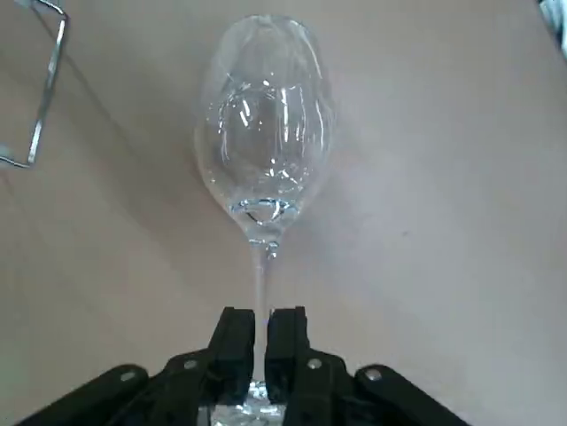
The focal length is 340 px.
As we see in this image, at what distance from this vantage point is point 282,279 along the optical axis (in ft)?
1.462

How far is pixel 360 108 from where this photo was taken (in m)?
0.392

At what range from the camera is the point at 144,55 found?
0.397 metres

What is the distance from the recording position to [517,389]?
1.485ft

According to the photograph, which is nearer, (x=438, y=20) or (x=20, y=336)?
(x=438, y=20)

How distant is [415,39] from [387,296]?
0.304m

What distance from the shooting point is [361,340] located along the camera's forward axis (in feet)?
1.495

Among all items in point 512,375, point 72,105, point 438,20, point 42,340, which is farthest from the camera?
point 42,340

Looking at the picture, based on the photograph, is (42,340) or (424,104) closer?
(424,104)

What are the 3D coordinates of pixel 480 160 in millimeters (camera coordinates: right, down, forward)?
(224, -65, 393)

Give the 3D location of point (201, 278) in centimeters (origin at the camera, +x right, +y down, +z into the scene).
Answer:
(-11.2, 8.2, 45.5)

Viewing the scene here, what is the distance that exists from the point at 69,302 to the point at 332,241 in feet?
1.241

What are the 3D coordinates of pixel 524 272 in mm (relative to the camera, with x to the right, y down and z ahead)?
(292, 69, 418)

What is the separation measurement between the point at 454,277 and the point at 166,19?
18.12 inches

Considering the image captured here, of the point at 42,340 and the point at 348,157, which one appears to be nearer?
the point at 348,157

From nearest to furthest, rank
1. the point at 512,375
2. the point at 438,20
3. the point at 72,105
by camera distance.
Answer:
the point at 438,20
the point at 72,105
the point at 512,375

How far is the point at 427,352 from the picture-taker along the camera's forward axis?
17.78 inches

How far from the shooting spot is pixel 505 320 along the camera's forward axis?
43.3 cm

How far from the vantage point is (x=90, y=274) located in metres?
0.467

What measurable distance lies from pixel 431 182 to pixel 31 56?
1.644ft

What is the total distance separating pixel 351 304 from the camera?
1.461ft

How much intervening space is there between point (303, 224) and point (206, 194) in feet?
0.413

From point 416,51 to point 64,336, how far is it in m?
0.599
